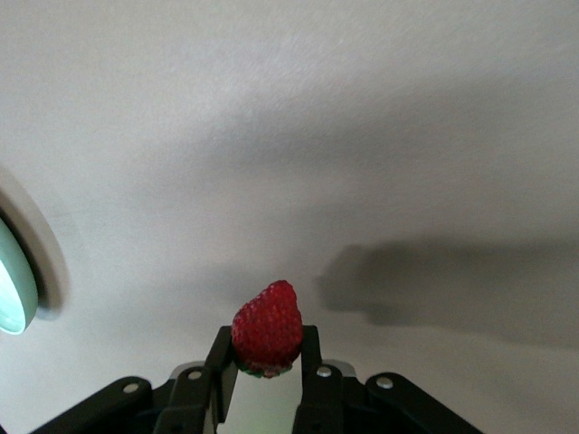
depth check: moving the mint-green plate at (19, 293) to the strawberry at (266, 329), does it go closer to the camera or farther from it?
Closer.
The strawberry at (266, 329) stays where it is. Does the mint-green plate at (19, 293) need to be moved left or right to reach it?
Right.
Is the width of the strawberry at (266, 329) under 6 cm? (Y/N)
Y.
